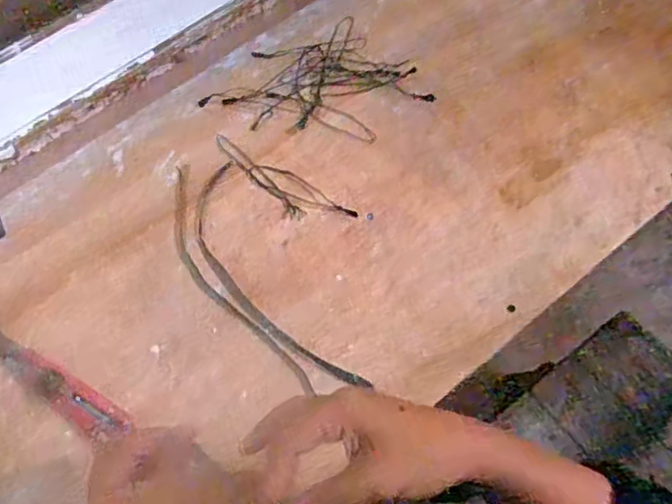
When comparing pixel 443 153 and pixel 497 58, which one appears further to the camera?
pixel 497 58

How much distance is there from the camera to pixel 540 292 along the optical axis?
58.5cm

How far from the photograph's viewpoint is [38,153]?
1.990 ft

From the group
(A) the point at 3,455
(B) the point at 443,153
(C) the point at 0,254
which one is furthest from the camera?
(B) the point at 443,153

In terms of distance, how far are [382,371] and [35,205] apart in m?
0.39

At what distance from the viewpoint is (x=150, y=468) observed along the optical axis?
0.38m

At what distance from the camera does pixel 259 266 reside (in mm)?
582

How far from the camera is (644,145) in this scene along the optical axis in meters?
0.66

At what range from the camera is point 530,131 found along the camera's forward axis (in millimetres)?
666

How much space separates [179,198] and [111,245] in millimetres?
85

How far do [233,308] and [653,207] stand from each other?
0.43 metres

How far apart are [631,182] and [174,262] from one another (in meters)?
0.47

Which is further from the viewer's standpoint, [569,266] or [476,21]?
[476,21]

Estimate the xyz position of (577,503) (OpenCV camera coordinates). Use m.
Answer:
(0.127, 0.134, 0.353)

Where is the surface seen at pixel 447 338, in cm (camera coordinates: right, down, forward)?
(10.0, 7.8, 57.6)

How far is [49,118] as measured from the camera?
579 mm

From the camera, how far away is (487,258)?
604 millimetres

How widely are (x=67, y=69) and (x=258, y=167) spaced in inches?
10.34

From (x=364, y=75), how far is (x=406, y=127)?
0.258 ft

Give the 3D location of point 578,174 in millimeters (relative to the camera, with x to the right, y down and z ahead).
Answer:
(247, -84, 644)

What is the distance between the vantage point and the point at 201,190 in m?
0.61

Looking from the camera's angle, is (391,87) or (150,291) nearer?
(150,291)

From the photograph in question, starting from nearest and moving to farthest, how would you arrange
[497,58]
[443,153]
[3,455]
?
[3,455] < [443,153] < [497,58]
